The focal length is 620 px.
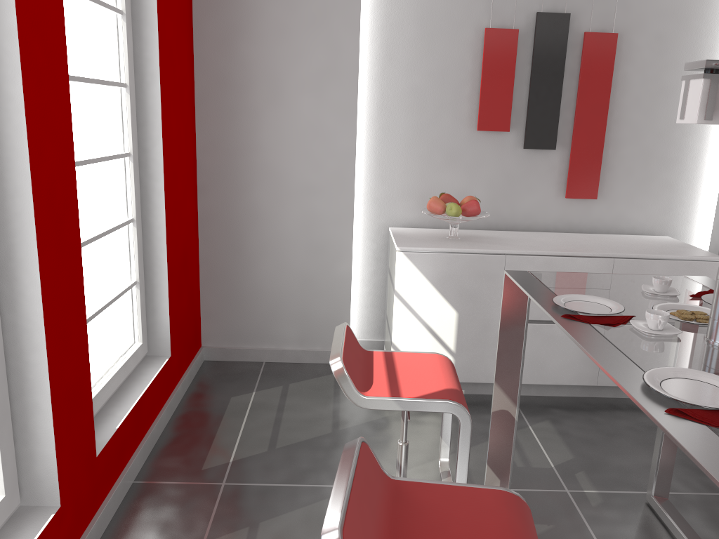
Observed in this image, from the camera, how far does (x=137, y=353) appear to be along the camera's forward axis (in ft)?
10.1

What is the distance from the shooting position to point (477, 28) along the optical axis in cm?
377

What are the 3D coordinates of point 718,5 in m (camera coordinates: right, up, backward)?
(2.17, 1.60, -3.76)

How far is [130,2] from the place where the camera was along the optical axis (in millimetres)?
2824

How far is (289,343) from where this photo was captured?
4009 millimetres

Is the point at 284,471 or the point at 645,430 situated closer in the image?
the point at 284,471

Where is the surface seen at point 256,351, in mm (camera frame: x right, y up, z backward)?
(-660, -525, -3998)

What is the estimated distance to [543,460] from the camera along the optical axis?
2968mm

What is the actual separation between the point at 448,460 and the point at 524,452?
2.81 ft

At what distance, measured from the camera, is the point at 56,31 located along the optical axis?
189cm

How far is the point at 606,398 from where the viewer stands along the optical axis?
144 inches

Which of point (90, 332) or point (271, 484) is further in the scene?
point (271, 484)

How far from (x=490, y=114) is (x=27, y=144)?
9.13 ft

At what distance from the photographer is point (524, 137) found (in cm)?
388

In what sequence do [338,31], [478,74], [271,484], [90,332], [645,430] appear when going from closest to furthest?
[90,332] → [271,484] → [645,430] → [338,31] → [478,74]

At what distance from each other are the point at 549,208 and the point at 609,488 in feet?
6.16

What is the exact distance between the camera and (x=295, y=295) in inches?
155

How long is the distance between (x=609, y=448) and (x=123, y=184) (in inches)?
105

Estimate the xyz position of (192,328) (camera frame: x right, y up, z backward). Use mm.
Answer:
(-1003, -355, -3730)

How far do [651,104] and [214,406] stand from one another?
10.5 ft

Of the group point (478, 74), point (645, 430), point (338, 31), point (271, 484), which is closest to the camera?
point (271, 484)

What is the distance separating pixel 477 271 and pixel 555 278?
1.11 metres

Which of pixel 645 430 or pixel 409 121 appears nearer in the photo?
pixel 645 430
